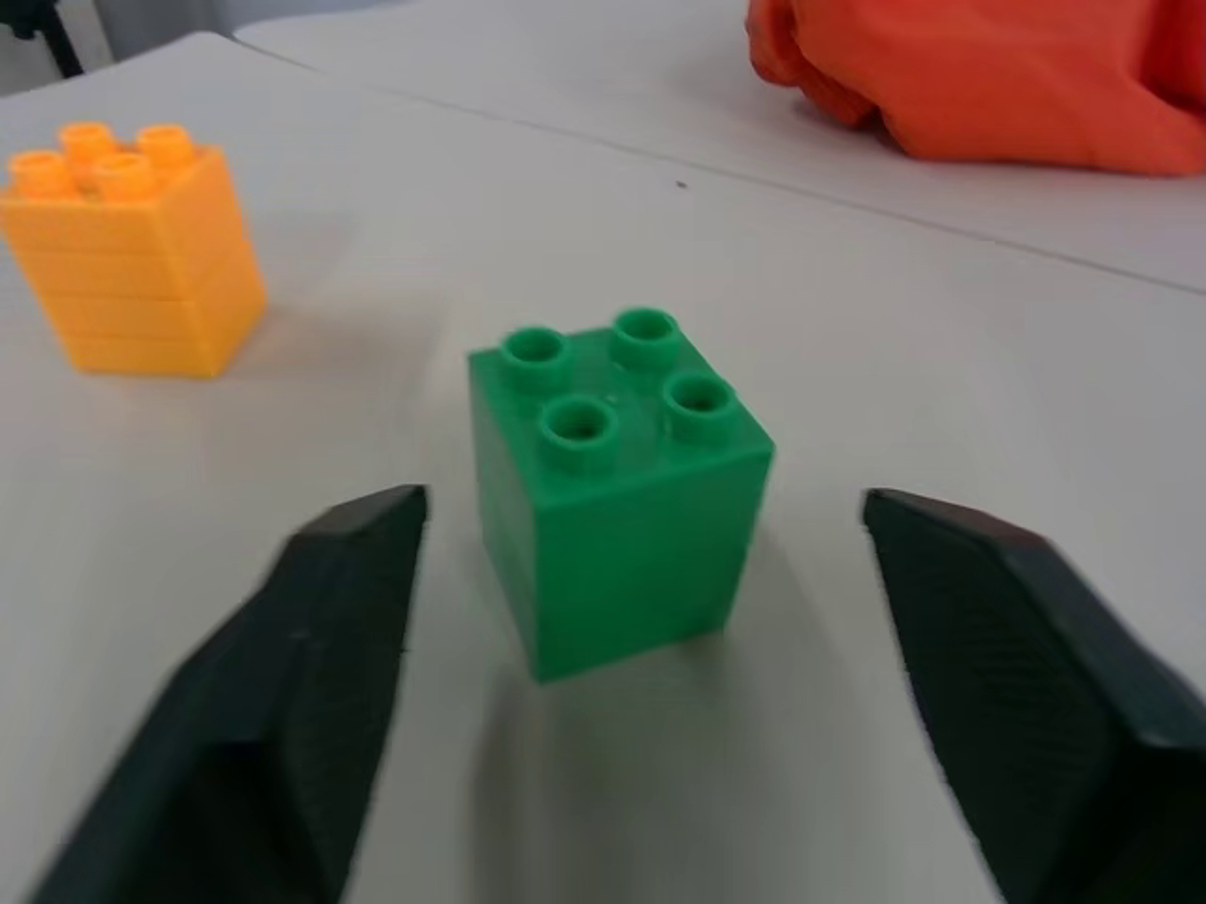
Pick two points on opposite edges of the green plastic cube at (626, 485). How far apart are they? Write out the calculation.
Real size ≈ 4.9 cm
Endpoints: (578, 332), (676, 641)
Size in pixels = √((676 − 578)² + (641 − 332)²) = 324 px
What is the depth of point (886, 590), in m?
0.10
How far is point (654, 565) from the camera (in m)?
0.10
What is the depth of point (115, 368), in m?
0.16
